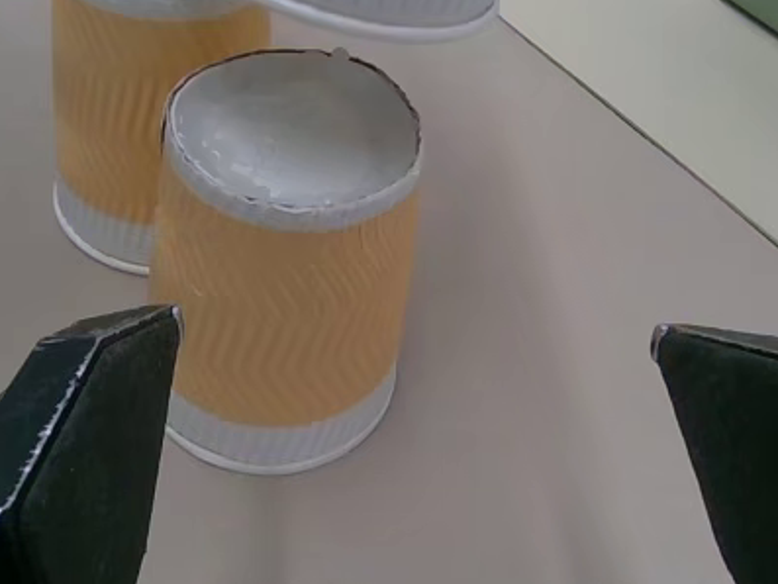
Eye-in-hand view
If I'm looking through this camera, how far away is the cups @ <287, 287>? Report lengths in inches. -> 6.2
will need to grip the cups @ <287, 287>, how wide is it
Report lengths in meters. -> 0.058
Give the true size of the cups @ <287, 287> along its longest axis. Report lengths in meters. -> 0.103
